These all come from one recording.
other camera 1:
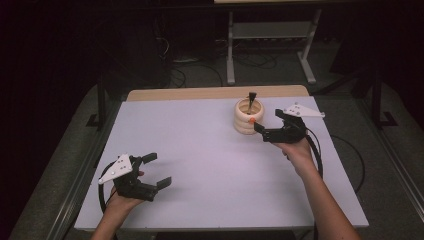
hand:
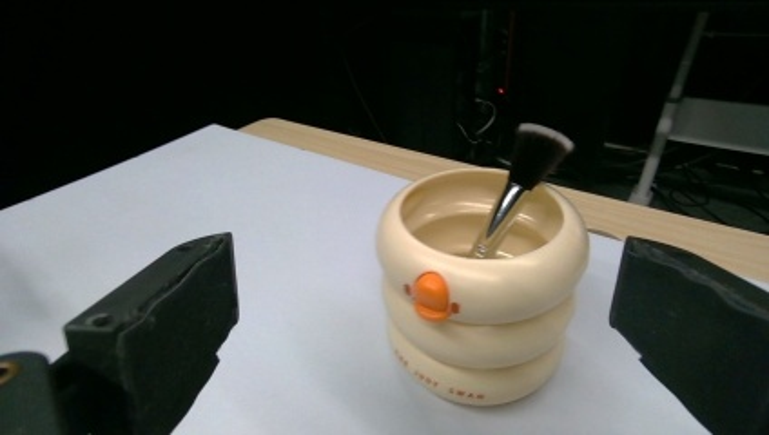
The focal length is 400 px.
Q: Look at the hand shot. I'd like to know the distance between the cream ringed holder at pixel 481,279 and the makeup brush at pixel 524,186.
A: 6.8 cm
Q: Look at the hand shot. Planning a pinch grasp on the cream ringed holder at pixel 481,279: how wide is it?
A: 9.5 cm
